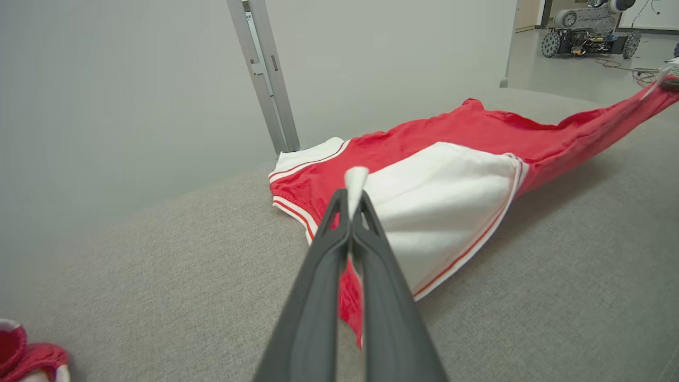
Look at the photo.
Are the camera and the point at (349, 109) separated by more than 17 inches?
yes
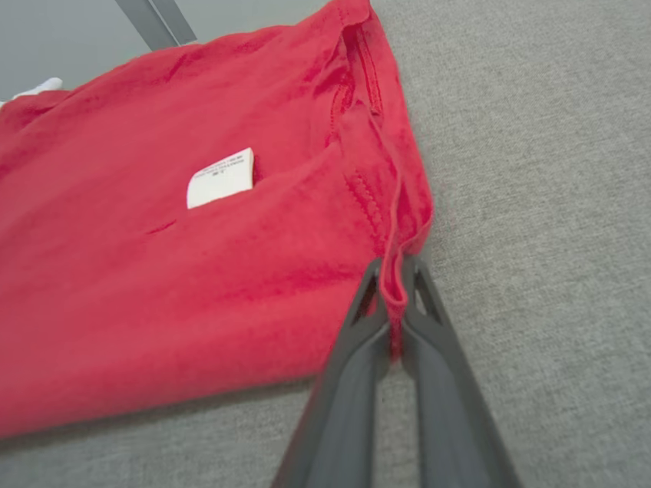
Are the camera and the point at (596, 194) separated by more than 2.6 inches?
yes
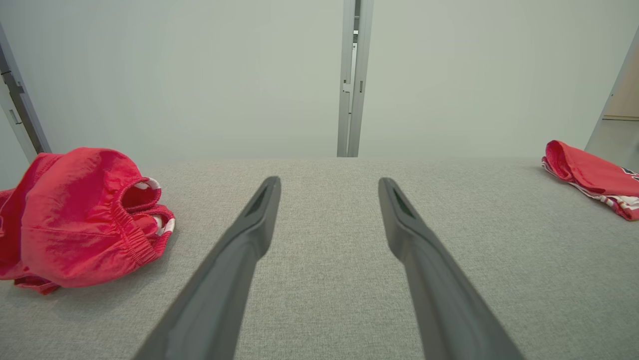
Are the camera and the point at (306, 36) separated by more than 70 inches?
no
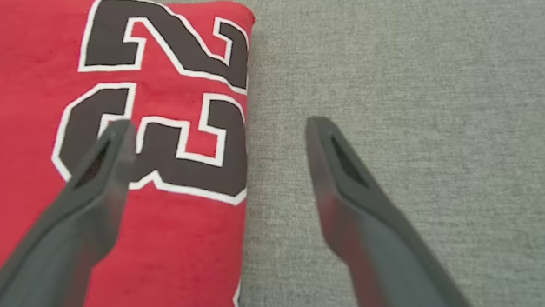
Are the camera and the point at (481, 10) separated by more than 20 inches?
no
